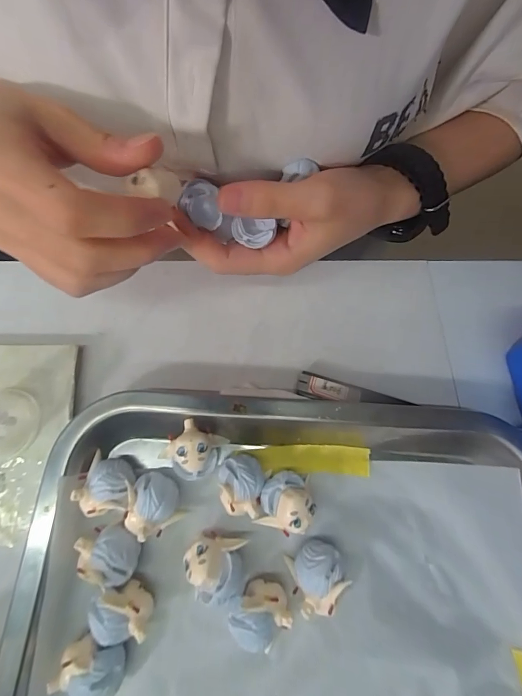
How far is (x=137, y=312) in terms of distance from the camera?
24.0cm

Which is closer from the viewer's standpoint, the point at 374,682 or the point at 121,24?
the point at 121,24

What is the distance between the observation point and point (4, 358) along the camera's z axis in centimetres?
22.0

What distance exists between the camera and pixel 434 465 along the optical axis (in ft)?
0.724

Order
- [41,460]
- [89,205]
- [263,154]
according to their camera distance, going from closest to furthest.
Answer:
[89,205]
[263,154]
[41,460]

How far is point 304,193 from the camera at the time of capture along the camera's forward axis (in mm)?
174

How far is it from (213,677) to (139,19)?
0.295 meters

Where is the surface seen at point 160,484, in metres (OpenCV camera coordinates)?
(-0.051, 0.065, 0.199)

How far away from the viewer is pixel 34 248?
0.146 m

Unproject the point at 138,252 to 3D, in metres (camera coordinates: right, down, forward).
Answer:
(-0.054, -0.044, 0.157)

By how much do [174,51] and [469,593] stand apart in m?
0.292

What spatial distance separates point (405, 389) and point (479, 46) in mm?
203

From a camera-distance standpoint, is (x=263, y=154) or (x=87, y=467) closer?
(x=263, y=154)

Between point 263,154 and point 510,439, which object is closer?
point 263,154

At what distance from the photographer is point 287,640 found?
0.200 metres

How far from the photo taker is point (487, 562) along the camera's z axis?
0.208m

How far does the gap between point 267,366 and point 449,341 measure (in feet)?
0.398

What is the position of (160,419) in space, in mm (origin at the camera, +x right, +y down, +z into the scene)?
(-59, 38, 224)

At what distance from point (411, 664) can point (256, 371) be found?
15.4cm

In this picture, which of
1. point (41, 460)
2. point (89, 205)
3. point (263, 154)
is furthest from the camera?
point (41, 460)

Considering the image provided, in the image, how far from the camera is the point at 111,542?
19.0 centimetres

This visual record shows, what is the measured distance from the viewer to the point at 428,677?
196 millimetres
